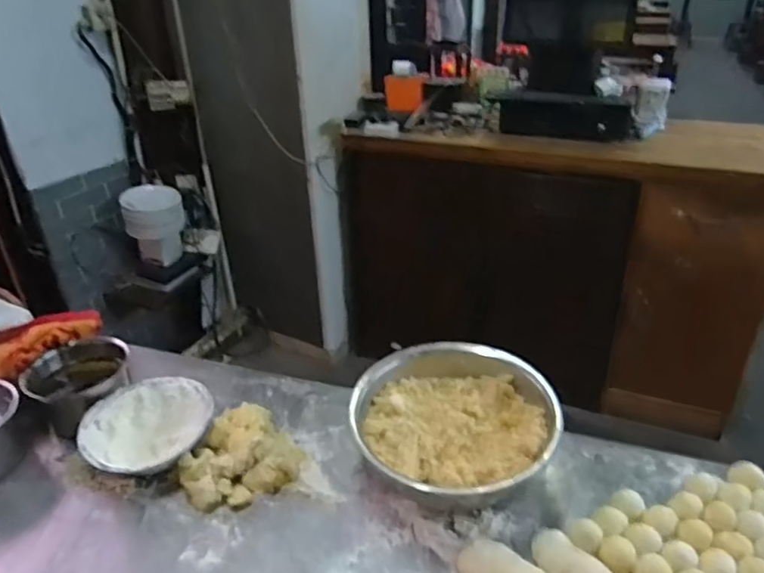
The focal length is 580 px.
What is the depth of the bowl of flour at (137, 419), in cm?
88.8
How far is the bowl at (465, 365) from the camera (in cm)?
83.8
